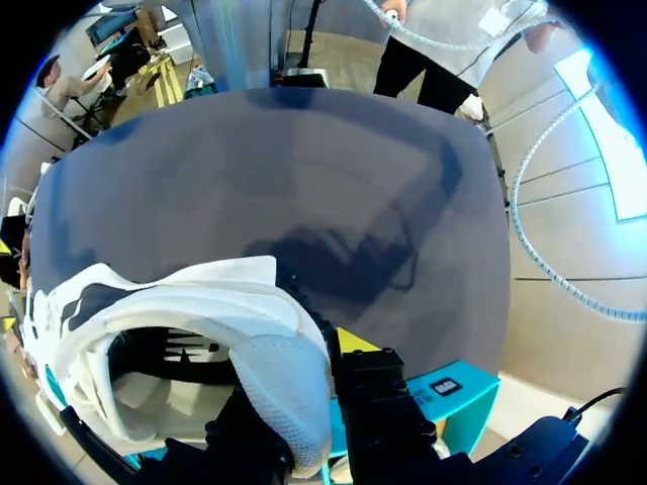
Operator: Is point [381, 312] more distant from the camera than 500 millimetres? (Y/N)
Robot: N
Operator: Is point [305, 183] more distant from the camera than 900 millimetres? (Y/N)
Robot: N
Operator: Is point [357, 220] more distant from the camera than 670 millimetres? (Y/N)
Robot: N
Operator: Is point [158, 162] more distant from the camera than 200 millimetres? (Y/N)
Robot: Y
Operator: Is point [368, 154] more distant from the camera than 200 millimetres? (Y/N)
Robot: Y
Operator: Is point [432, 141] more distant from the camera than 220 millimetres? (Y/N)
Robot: Y
